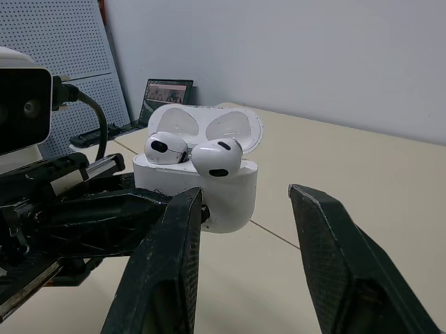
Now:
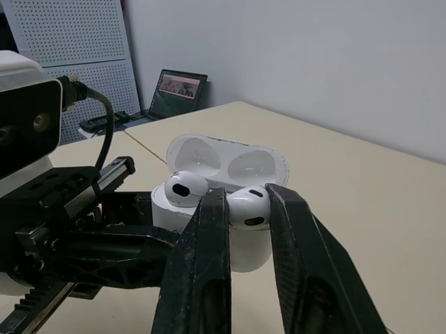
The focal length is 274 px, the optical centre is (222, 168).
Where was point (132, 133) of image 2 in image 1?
[122, 142]
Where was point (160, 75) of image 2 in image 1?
[147, 85]
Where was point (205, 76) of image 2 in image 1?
[191, 82]
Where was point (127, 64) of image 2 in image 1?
[113, 77]
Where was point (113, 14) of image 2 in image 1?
[95, 29]
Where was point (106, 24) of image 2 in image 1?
[89, 39]
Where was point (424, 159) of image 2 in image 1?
[412, 140]
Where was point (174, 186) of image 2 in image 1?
moved
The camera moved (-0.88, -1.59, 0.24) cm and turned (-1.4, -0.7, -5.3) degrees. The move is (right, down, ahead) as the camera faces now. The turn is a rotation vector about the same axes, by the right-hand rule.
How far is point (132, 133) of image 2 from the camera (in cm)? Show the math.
In image 1: (122, 142)
Lens distortion: small
Corrected for the turn = (122, 142) rotated by (1.4, 0.7, 5.3) degrees = (129, 126)
Disparity in y = 126 - 133 = -7 px, too small to triangulate
Depth by eye ~ 66.6 cm
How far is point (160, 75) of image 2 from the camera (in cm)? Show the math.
In image 1: (147, 85)
Lens distortion: small
Corrected for the turn = (147, 85) rotated by (1.4, 0.7, 5.3) degrees = (158, 71)
Disparity in y = 71 - 75 = -4 px, too small to triangulate
Depth by eye ~ 104.9 cm
